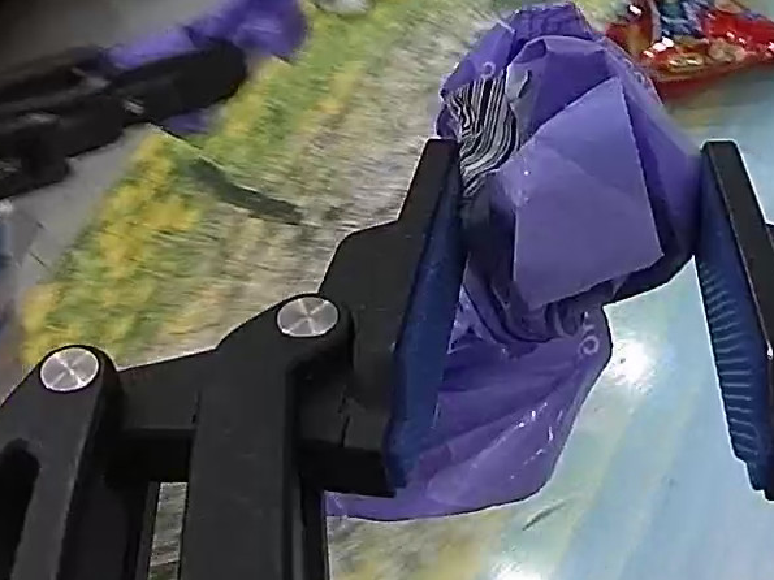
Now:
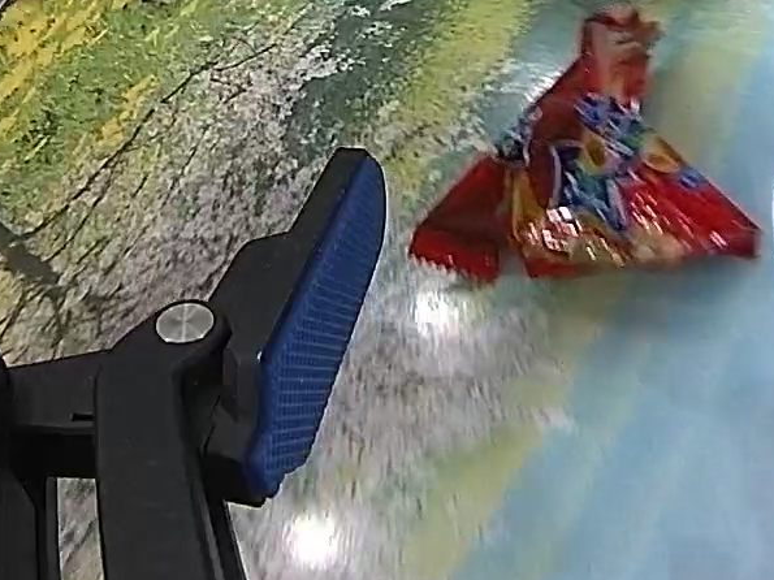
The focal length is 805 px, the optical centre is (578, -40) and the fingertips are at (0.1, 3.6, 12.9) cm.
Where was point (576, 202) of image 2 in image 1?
[671, 31]
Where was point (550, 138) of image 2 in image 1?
out of view
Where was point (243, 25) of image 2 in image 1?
[425, 11]
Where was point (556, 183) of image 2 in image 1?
[656, 24]
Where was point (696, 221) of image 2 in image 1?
[757, 38]
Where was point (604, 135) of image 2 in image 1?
out of view
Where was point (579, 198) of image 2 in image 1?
[671, 27]
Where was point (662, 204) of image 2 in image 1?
[732, 31]
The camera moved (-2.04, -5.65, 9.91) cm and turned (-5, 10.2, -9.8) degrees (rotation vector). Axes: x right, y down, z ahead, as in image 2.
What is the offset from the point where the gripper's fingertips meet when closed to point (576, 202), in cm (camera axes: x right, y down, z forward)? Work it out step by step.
In image 1: (671, 31)
Lens distortion: small
Without the rotation = (671, 31) rotated by (5, -10.2, 9.8) degrees = (520, -37)
Parallax in y = -37 − 202 = -239 px
Pixels from centre = -37 − (-40) = 3 px
Depth = (focal length × move down − pixels from centre × move ahead) / parallax = (805 × (-5.65) − 3 × 9.91) / (-239) = (-4548.25 − 29.73) / (-239) = -4577.98 / (-239) = 19.2 cm
Right of the camera ≈ 0.0 cm
Down from the camera ≈ 6.0 cm
Offset = (right, down, depth) − fingertips = (0.0, 6.0, 19.2) − (0.1, 3.6, 12.9) = (-0.1, 2.4, 6.3) cm
Would closing now pinch that exact spot? no
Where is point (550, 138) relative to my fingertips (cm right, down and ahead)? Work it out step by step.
In image 1: out of view, so can't triangulate
Depth ≈ 19.8 cm
Right of the camera = (x − centre x) × depth / focal length = (550 − 578) × 19.8 / 805 = -0.7 cm
Down from the camera = (y − centre y) × depth / focal length = (138 − (-40)) × 19.8 / 805 = 4.4 cm
Offset = (right, down, depth) − fingertips = (-0.7, 4.4, 19.8) − (0.1, 3.6, 12.9) = (-0.8, 0.8, 6.9) cm
Would closing now pinch that exact spot? no
